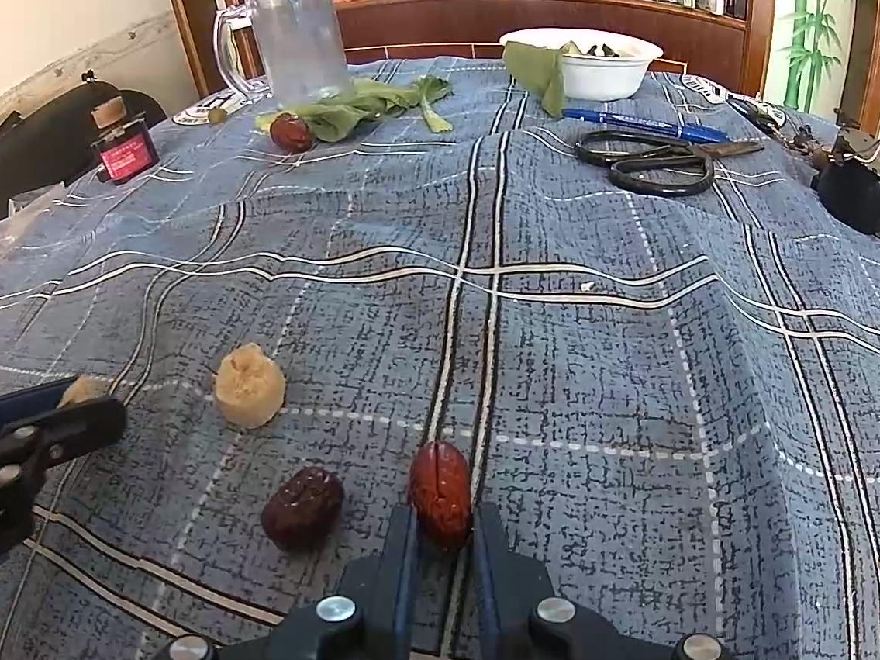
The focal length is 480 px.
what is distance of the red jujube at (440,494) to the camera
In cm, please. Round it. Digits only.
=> 12
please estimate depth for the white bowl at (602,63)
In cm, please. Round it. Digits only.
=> 30
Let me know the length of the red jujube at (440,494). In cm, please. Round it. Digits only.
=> 3
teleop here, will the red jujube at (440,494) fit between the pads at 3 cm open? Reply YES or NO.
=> YES
